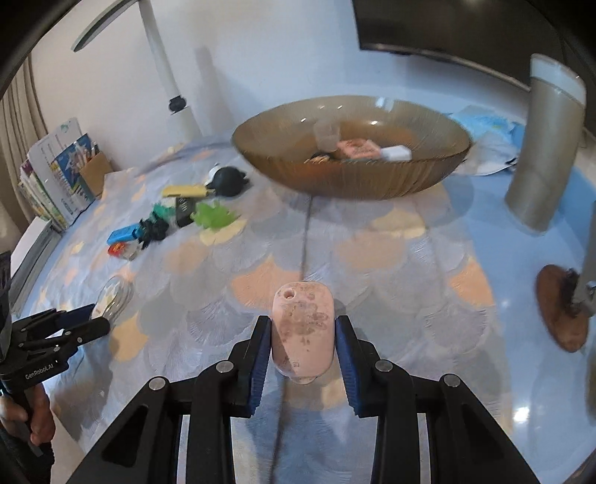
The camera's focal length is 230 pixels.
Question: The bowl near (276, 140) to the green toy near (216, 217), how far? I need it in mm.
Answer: 146

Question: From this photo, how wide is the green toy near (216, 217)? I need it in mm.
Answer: 29

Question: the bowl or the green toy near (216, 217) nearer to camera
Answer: green toy

